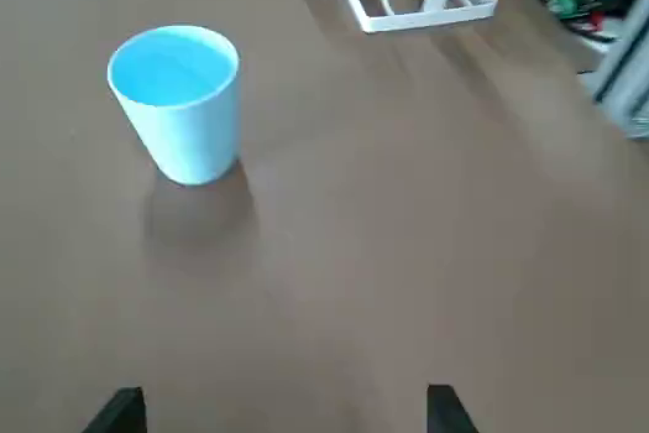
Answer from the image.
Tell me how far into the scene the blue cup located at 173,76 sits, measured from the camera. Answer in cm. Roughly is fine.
about 32 cm
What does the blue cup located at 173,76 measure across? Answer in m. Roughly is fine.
about 0.07 m
